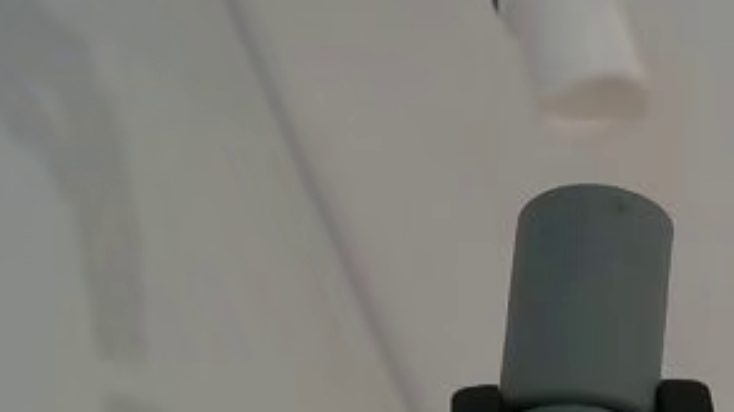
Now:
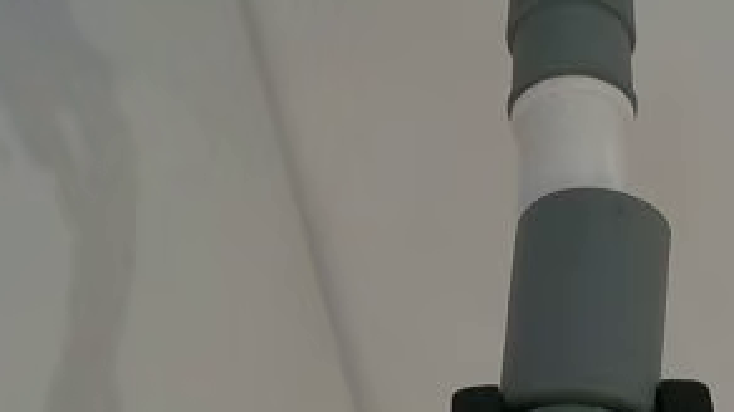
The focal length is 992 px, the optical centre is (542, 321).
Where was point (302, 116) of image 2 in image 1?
[292, 73]
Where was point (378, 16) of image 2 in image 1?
out of view
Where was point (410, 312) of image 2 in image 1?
[430, 258]
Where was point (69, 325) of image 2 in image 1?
[82, 313]
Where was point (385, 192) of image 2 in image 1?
[387, 138]
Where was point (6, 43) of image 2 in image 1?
out of view
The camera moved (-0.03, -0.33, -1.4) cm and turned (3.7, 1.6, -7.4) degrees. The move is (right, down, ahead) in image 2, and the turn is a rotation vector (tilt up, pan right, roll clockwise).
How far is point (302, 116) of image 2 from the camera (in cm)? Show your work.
In image 1: (292, 73)
Lens distortion: small
Without the rotation = (292, 73) rotated by (-3.7, -1.6, 7.4) degrees = (296, 107)
Shift in y = 107 - 116 = -9 px, too small to triangulate
Depth by eye ≈ 68.5 cm
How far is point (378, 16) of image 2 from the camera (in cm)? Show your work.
In image 1: out of view, so can't triangulate
Depth by eye ≈ 68.8 cm
